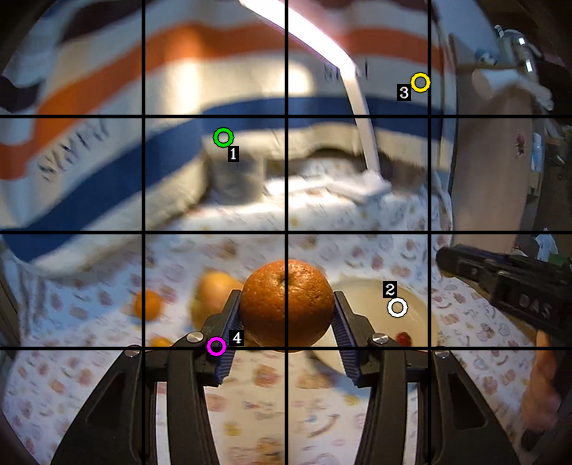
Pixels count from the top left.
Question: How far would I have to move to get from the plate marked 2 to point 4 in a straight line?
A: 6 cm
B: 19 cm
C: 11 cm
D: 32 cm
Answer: D

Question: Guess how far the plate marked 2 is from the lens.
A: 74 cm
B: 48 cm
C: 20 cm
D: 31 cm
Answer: D

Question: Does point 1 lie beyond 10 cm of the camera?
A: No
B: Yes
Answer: B

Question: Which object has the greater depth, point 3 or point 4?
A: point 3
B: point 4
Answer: A

